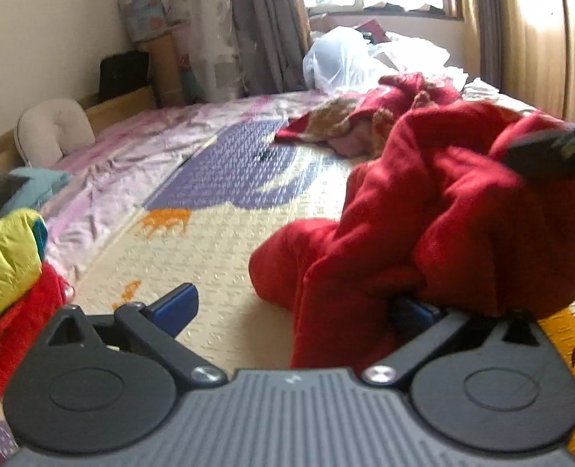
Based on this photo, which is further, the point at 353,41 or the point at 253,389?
the point at 353,41

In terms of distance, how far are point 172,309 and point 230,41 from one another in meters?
1.73

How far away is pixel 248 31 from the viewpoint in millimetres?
1436

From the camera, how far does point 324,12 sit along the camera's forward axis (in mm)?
1637

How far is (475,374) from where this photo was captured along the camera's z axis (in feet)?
0.18

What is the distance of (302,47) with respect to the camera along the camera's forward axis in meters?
1.50

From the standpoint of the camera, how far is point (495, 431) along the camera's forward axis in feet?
0.12

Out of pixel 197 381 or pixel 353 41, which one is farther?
pixel 353 41

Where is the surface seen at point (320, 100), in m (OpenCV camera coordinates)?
(0.131, -0.529, 1.096)

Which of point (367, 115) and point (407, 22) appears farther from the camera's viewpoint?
point (407, 22)

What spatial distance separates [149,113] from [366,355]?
1.66m

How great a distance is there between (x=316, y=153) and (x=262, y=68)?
4.206 feet

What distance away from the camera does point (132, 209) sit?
497 millimetres

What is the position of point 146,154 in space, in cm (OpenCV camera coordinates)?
(-40.4, -22.1, 76.7)

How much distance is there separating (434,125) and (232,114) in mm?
1065

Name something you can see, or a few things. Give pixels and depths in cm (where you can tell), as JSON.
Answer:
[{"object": "red fleece garment", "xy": [452, 218]}, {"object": "patterned play mat", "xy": [220, 251], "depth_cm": 35.2}, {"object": "yellow-green jacket", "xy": [2, 259]}, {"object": "curved pillow", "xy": [51, 126], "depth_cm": 81.2}]

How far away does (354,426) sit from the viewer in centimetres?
4.7

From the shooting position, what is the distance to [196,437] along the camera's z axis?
4.4cm
